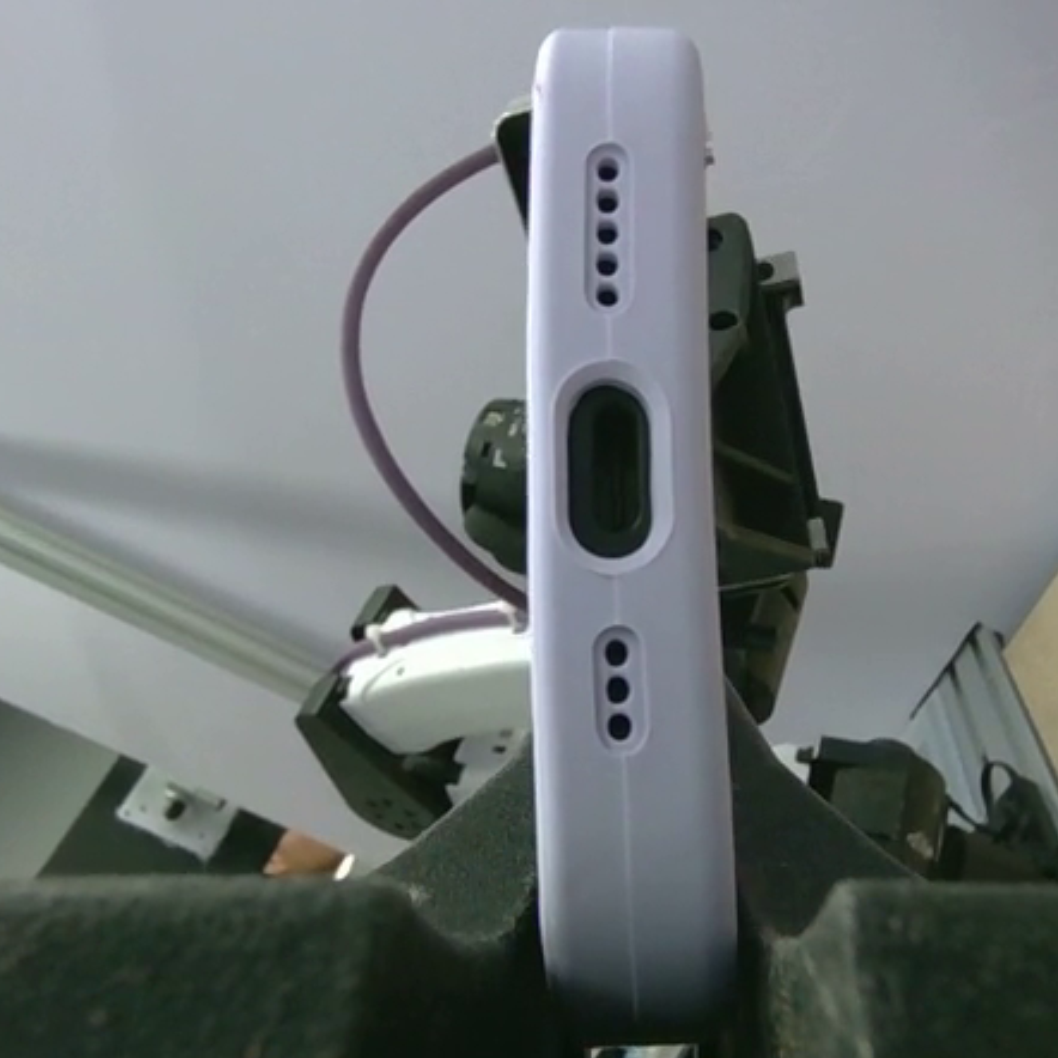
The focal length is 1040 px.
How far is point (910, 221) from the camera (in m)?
0.68
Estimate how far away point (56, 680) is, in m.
1.13
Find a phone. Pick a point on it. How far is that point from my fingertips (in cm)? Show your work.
Where the fingertips would meet: at (644, 695), depth ~ 15.0 cm
Phone: at (618, 446), depth ~ 7.9 cm
Ahead = object depth - fingertip depth = 7.9 - 15.0 = -7.1 cm
Right of the fingertips ~ -0.1 cm
Down from the fingertips ~ -2.6 cm
Total distance = sqrt(ahead**2 + right**2 + down**2) = sqrt((-7.1)**2 + (-0.1)**2 + (-2.6)**2) = 7.6 cm
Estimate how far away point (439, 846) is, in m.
0.09
